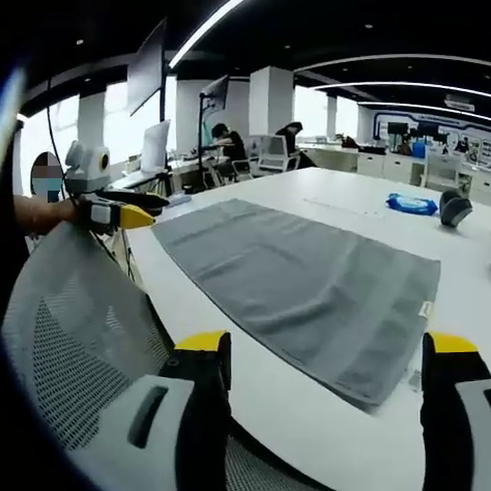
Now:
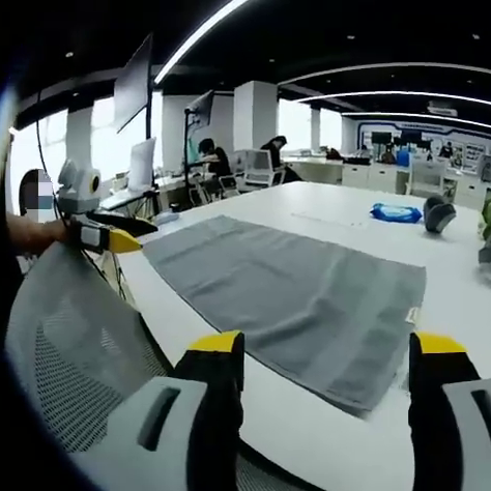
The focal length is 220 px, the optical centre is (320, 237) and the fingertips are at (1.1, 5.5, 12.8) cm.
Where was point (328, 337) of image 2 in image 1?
[339, 325]
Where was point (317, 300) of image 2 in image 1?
[331, 288]
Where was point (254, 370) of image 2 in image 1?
[262, 357]
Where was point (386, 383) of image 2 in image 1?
[396, 378]
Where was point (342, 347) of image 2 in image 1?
[352, 337]
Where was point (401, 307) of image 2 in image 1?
[413, 298]
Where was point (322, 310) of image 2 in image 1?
[336, 298]
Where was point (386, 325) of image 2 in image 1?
[398, 317]
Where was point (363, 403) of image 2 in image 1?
[373, 397]
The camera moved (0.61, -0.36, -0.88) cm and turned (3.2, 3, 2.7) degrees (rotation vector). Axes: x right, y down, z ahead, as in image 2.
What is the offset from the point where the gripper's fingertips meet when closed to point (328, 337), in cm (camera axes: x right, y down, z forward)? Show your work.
Same point in image 1: (339, 325)
Lens distortion: small
Without the rotation = (339, 325) rotated by (-3.2, -3, -2.7) degrees = (332, 338)
Parallax in x = 332 − 328 = 4 px, too small to triangulate
Depth ≈ 27.3 cm
Right of the camera ≈ 1.2 cm
Down from the camera ≈ 13.4 cm
Offset = (right, down, depth) − fingertips = (1.2, 13.4, 27.3) − (1.1, 5.5, 12.8) = (0.1, 7.9, 14.5) cm
Between the fingers? no
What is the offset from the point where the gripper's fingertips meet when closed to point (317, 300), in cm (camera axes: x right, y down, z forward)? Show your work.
Same point in image 1: (331, 288)
Lens distortion: small
Without the rotation = (331, 288) rotated by (-3.2, -3, -2.7) degrees = (322, 301)
Parallax in x = 322 − 317 = 5 px, too small to triangulate
Depth ≈ 34.3 cm
Right of the camera ≈ -0.4 cm
Down from the camera ≈ 10.2 cm
Offset = (right, down, depth) − fingertips = (-0.4, 10.2, 34.3) − (1.1, 5.5, 12.8) = (-1.5, 4.7, 21.5) cm
Between the fingers? no
